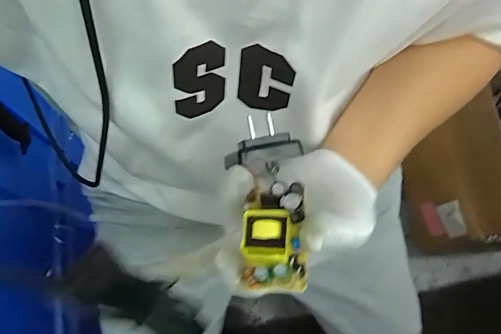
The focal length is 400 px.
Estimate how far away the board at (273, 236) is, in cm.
22.6
